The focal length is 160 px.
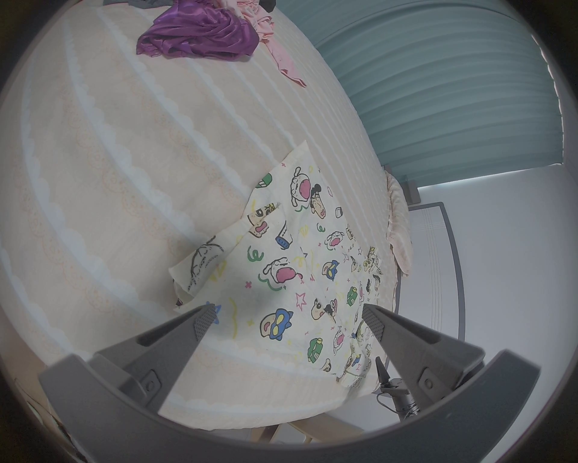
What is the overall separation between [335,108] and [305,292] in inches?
26.40

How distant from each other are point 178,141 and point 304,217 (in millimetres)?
198

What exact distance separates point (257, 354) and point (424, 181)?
196.8 cm

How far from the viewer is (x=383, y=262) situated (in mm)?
631

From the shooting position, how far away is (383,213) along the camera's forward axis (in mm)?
765

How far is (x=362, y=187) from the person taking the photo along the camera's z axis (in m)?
0.527

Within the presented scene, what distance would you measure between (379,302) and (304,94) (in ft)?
2.503

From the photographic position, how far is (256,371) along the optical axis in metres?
0.150

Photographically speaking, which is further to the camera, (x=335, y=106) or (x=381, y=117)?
(x=381, y=117)

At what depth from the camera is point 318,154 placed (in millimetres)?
321

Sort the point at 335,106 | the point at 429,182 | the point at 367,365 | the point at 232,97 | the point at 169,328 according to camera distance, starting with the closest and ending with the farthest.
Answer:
the point at 169,328
the point at 232,97
the point at 367,365
the point at 335,106
the point at 429,182

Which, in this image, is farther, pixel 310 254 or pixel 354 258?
pixel 354 258

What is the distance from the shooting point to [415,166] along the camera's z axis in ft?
4.004

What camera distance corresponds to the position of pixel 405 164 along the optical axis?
1256mm

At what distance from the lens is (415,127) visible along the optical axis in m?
0.935

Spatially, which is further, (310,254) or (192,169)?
(310,254)

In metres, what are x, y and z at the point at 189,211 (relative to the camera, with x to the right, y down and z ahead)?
(-0.092, -0.019, 0.132)

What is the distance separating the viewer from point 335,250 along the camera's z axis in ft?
0.982

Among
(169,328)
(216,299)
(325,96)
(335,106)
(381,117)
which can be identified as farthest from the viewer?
(381,117)

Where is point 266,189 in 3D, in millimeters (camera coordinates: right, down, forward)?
(-28, -55, 197)

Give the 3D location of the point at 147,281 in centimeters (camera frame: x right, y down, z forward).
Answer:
(-11.4, 4.1, 9.7)

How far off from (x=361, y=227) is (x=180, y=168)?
46.8cm

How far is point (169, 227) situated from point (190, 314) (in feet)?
0.280
